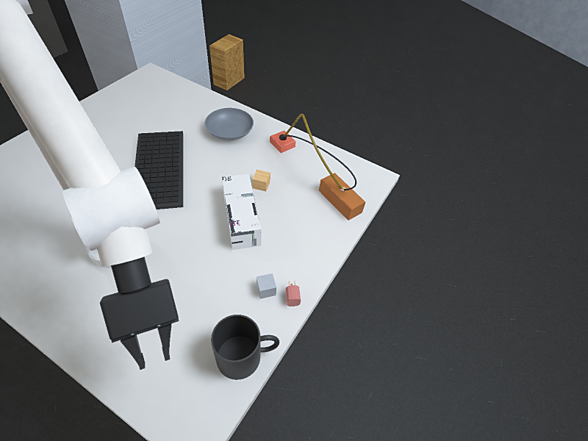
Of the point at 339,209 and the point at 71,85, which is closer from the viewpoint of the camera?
the point at 339,209

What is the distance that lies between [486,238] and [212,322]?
154.0 cm

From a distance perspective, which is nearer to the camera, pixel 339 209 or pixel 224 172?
pixel 339 209

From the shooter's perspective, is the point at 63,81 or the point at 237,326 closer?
the point at 63,81

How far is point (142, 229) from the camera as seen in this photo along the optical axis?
503 millimetres

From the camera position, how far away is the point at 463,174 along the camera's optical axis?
2142 millimetres

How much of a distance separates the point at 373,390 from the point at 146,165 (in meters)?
1.087

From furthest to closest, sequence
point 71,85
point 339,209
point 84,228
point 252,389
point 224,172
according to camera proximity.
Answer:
point 71,85
point 224,172
point 339,209
point 252,389
point 84,228

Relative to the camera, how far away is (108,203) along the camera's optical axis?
466 millimetres

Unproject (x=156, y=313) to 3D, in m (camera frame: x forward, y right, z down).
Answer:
(0.511, -0.185, 0.125)

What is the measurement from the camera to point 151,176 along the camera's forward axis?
3.414 ft

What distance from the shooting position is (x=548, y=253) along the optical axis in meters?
1.832

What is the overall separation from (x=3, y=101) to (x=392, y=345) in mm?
2553

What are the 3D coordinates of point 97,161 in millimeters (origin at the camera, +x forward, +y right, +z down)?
(476, -245, -74)

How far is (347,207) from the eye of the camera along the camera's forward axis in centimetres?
98.2

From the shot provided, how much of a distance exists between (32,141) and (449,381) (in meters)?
1.609

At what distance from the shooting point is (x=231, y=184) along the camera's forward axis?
96.6 cm

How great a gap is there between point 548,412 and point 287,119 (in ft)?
6.214

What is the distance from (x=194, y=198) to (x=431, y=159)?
161.8 centimetres

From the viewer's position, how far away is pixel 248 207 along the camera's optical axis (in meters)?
0.923

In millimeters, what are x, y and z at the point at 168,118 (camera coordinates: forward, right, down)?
(1221, -401, -326)

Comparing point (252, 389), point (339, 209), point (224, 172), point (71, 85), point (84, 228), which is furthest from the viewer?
point (71, 85)

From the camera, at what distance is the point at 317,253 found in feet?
3.069
